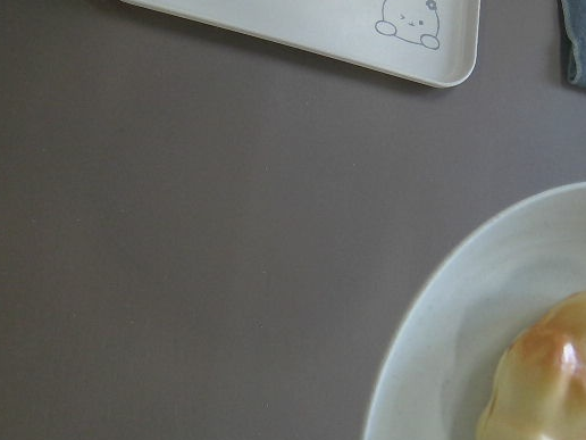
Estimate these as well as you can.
Question: I'm trying to figure out how much farther back pixel (320, 159) is than pixel (160, 413). Any idea? Tell me briefly.
Answer: Relative to pixel (160, 413), pixel (320, 159) is further back by 5.2 cm.

Question: I need to know: is pixel (349, 81) nearer the camera than pixel (516, 317) is?
Answer: No

Question: What's the distance to pixel (226, 422) from the camera position? Tell me briefly.
Answer: Pixel (226, 422) appears at a camera distance of 35.5 cm.

